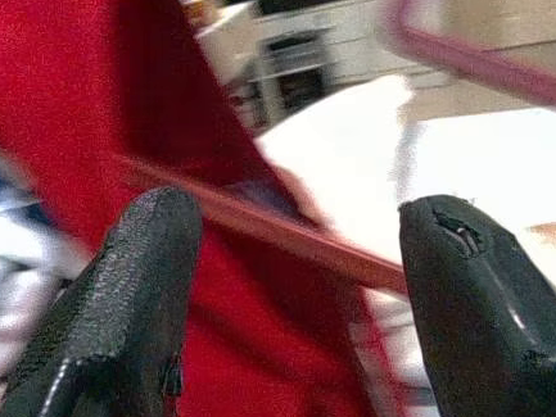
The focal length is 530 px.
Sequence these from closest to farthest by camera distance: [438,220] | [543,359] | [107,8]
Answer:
1. [543,359]
2. [438,220]
3. [107,8]

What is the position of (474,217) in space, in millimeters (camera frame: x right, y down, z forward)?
(31, 1, 84)

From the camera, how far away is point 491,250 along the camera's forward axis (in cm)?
7.6

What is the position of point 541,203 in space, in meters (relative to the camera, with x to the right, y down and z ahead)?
(0.179, -0.004, 0.362)

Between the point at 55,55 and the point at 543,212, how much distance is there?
32.0cm

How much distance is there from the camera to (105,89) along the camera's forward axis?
0.14m

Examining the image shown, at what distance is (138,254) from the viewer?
0.07 m

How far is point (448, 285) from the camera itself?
78 mm

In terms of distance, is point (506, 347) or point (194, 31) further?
point (194, 31)

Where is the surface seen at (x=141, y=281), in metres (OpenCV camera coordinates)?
(-0.018, 0.009, 0.068)

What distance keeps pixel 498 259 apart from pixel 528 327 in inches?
0.46

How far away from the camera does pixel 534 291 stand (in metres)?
0.07

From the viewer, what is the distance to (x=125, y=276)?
6.8cm

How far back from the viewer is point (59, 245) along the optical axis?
15.6 centimetres

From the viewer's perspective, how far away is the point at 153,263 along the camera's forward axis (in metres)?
0.07

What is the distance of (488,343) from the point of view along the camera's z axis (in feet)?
0.22

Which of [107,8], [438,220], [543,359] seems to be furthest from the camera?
[107,8]

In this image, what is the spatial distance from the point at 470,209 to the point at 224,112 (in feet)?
0.31

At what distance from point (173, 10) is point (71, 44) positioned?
1.20 inches

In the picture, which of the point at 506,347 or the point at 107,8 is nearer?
the point at 506,347

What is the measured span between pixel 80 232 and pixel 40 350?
0.314 feet

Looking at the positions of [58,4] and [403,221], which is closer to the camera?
[403,221]
